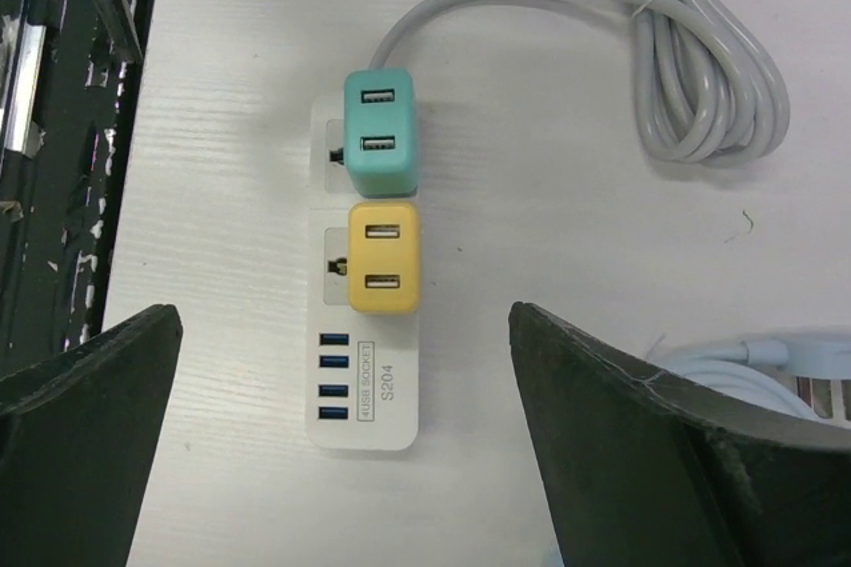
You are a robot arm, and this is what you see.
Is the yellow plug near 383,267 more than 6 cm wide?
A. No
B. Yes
A
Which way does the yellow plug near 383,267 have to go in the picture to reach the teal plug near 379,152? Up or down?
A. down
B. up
B
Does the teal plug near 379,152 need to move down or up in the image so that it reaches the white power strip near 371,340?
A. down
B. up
A
